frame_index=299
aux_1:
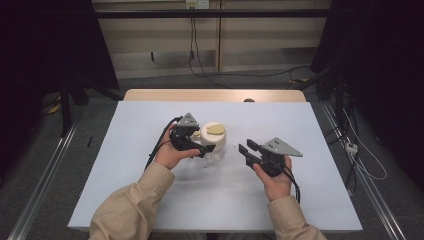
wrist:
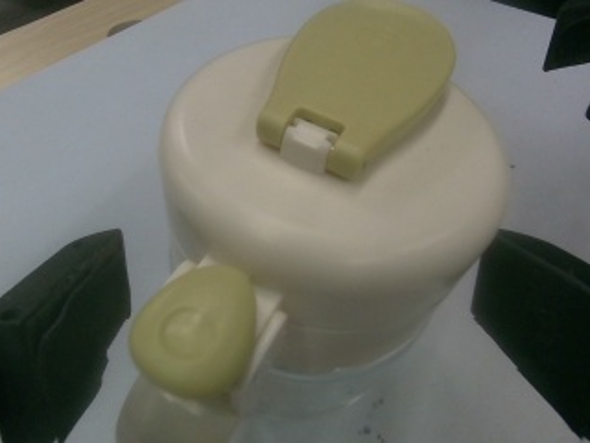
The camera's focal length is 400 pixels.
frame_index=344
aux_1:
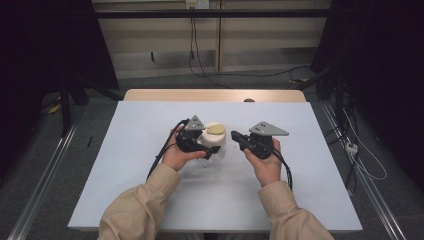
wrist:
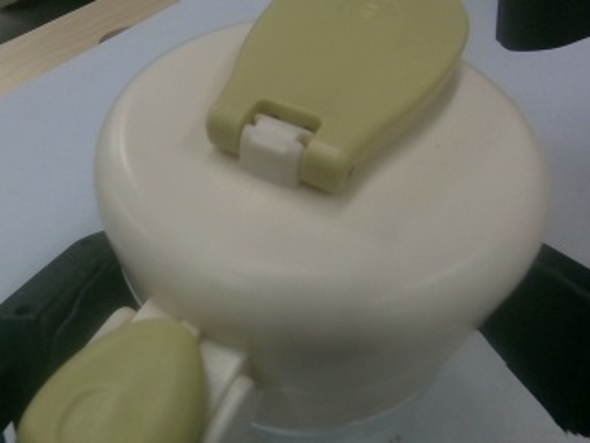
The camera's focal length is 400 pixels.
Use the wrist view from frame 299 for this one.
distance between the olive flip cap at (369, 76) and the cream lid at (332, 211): 0.032 m
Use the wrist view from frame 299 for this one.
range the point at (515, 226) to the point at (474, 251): 0.177 m
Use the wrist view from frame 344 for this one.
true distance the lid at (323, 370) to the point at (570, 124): 0.285 m
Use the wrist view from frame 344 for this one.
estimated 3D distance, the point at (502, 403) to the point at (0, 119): 0.303 m
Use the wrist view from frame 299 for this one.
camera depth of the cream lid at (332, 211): 0.074 m
